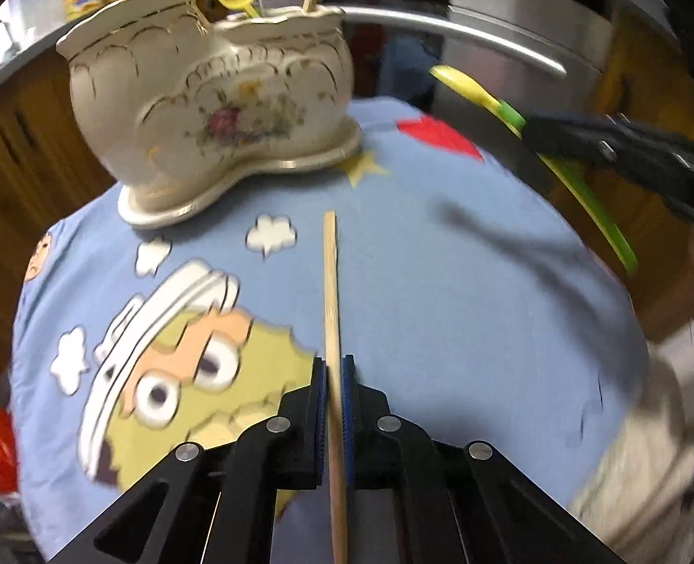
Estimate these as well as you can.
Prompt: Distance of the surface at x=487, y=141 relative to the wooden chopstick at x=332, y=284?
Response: roughly 35.3 cm

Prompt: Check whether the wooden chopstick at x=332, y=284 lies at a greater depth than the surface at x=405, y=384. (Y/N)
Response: Y

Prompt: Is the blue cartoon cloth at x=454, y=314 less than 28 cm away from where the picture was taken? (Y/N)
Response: Y

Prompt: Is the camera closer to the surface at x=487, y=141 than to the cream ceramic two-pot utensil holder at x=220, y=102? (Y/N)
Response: N

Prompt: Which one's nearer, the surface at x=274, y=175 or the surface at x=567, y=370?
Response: the surface at x=567, y=370

